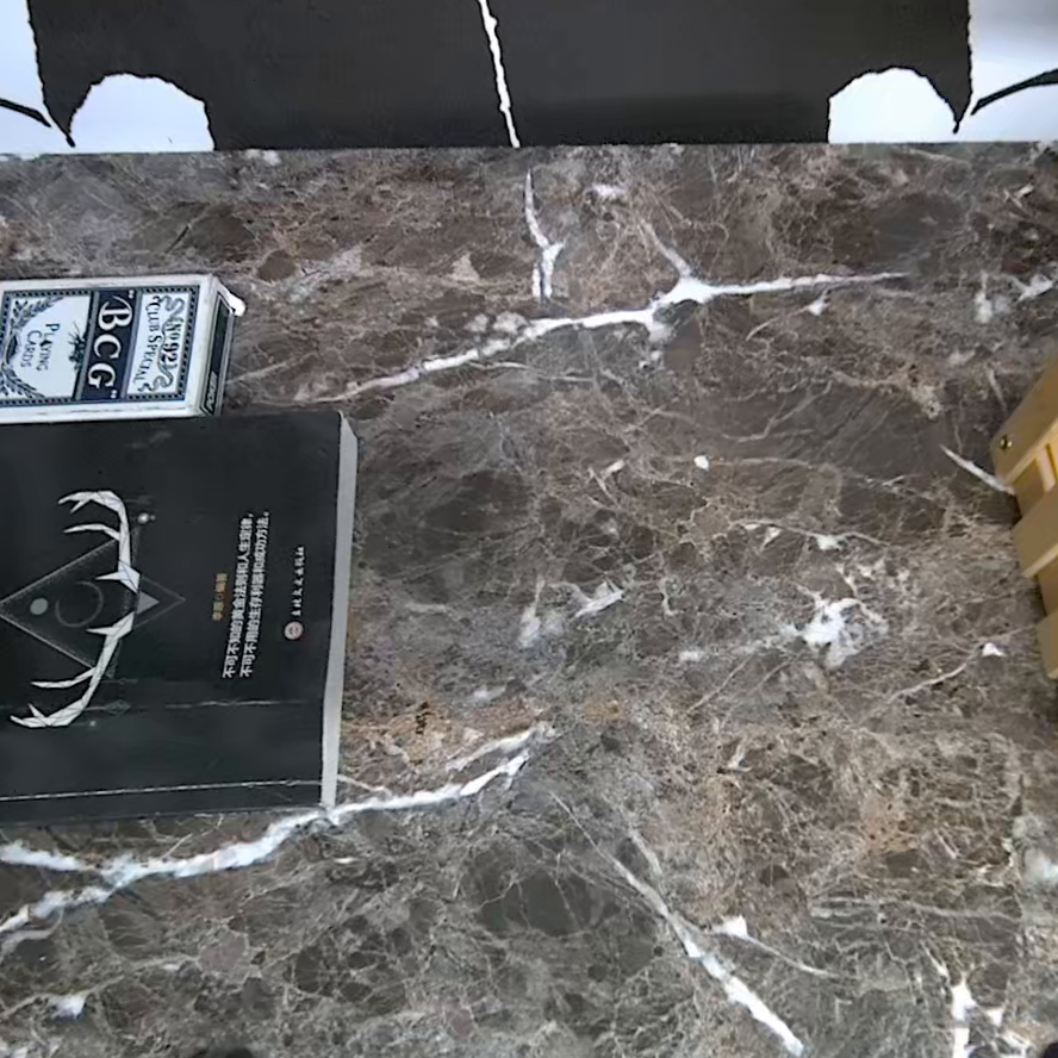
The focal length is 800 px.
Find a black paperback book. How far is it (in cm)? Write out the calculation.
Position in the image: (47, 628)
Edge pixels: (12, 425), (31, 822)
Apparent size = √((31 − 12)² + (822 − 425)²) = 397 px
Physical size ≈ 14.8 cm
Depth = focal length × physical size / apparent size = 800 × 14.8 / 397 = 29.8 cm
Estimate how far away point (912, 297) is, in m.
0.37
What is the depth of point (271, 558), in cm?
30.1
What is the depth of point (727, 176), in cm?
39.3
